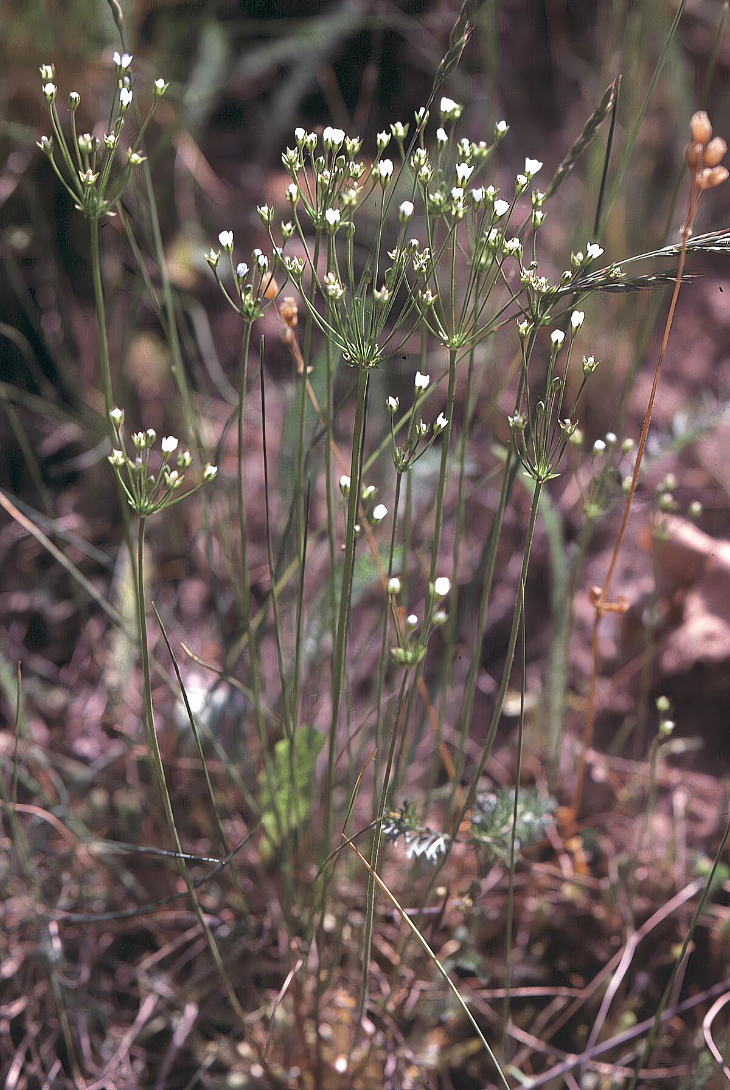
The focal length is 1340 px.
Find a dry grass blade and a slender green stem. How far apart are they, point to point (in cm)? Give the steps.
Dry grass blade: pixel (585, 137), depth: about 26.8 cm
Slender green stem: pixel (163, 785), depth: about 25.3 cm
Gap in the image plane: about 15.1 cm
Depth gap = 26.8 - 25.3 = 1.5 cm
Distance = sqrt(gap in the image plane^2 + depth gap^2) = sqrt(15.1^2 + 1.5^2) = 15.2 cm
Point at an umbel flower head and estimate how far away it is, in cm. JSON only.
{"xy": [93, 154], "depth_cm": 25.7}
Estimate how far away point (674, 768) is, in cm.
36.7
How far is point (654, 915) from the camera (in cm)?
33.1
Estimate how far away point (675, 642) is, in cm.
37.9
